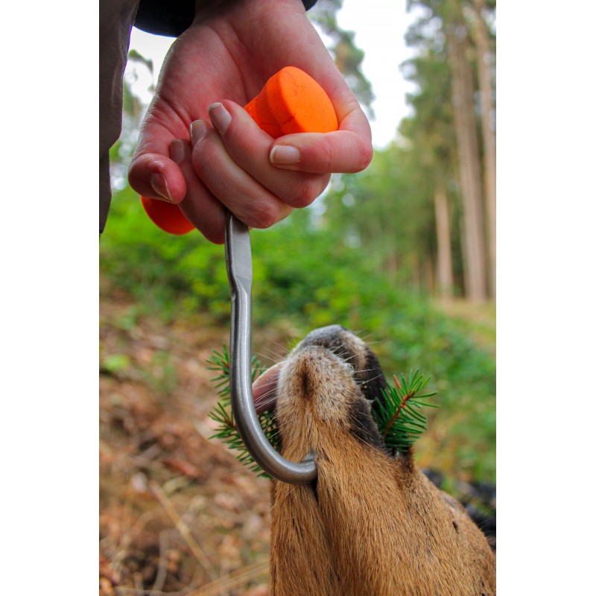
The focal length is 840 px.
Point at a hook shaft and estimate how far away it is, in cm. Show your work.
Position in the image: (243, 362)
Endpoints: (228, 212), (273, 476)
Size in the image = √((273 − 228)² + (476 − 212)²) = 268 px
Actual size ≈ 14.5 cm
Distance = focal length × actual size ÷ size in the image = 840 × 14.5 ÷ 268 = 45.4 cm
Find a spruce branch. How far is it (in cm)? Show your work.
Position in the image: (386, 412)
Endpoints: (211, 412), (437, 405)
Size in the image = √((437 − 211)² + (412 − 405)²) = 226 px
Actual size ≈ 14.4 cm
Distance = focal length × actual size ÷ size in the image = 840 × 14.4 ÷ 226 = 53.5 cm
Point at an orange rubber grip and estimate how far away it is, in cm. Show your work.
Position in the image: (275, 118)
Endpoints: (154, 223), (318, 84)
Size in the image = √((318 − 154)² + (223 − 84)²) = 215 px
Actual size ≈ 12.1 cm
Distance = focal length × actual size ÷ size in the image = 840 × 12.1 ÷ 215 = 47.3 cm
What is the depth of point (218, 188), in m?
0.48
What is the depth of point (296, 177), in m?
0.48
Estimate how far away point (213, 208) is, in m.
0.50
